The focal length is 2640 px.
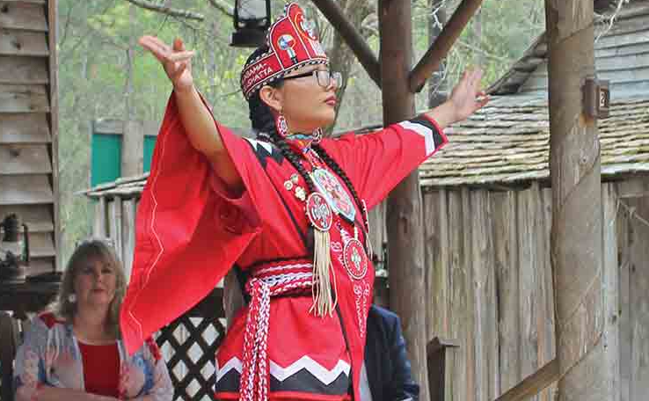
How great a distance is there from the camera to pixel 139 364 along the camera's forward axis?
9325 mm

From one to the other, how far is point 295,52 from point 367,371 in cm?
94

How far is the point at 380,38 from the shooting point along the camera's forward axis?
34.6ft

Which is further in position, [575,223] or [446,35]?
[446,35]

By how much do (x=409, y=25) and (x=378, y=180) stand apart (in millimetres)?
3158

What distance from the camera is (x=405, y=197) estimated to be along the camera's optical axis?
1040cm

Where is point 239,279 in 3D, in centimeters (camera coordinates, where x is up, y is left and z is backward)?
(-21, 23, -711)

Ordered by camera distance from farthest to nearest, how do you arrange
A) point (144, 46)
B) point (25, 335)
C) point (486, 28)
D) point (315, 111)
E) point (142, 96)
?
point (142, 96)
point (486, 28)
point (25, 335)
point (315, 111)
point (144, 46)

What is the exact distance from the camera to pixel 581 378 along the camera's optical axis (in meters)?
7.21

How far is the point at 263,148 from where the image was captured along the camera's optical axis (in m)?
6.83

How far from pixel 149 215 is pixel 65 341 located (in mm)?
2711

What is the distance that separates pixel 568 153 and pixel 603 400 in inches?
27.1

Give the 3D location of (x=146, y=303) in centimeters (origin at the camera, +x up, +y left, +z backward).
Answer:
(-26, 45, -670)

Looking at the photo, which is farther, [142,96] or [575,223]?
[142,96]

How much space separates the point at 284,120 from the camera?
713 centimetres

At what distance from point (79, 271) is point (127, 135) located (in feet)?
40.5

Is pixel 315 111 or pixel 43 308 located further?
pixel 43 308

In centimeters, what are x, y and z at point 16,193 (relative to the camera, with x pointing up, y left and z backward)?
(4, 160, -1368)

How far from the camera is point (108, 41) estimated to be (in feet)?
123

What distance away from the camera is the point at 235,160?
6.53 metres

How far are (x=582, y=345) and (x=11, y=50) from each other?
275 inches

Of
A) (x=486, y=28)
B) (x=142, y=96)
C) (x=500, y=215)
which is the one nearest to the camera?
(x=500, y=215)

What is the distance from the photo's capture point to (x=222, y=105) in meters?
40.2
